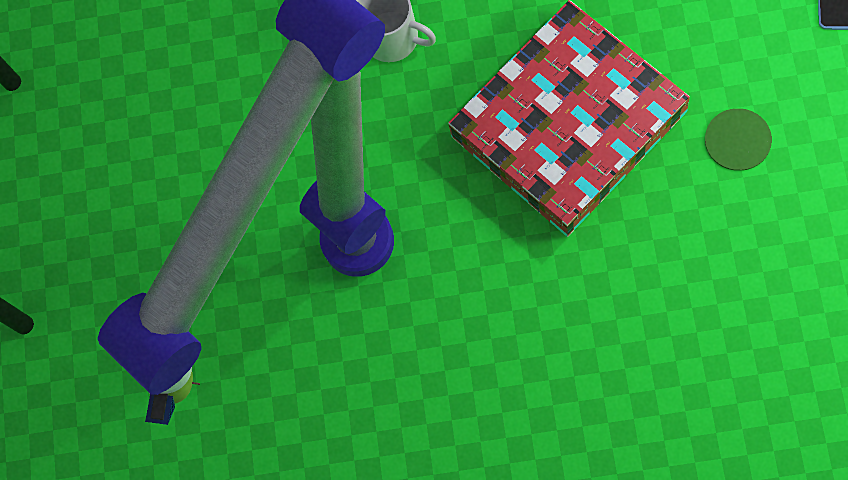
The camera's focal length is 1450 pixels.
<question>Which is further into the scene, the mug at (397,29) or the spot at pixel (294,94)?</question>
<answer>the mug at (397,29)</answer>
<question>If you measured straight from the box at (568,117) to the spot at pixel (50,137) with a ruler, what would you get?</question>
<answer>Just about 0.8 m.</answer>
<question>I'm trying to tell which is farther from the camera, the coaster at (738,139) or the spot at pixel (175,374).</question>
<answer>I'd go with the coaster at (738,139).</answer>
<question>How far away from the viewer does the box at (568,117) sit?</question>
<answer>Roughly 2.0 m.</answer>
<question>Estimate, in the real 3D scene, the distance from the coaster at (738,139) to the mug at (397,29).</question>
<answer>~0.5 m</answer>
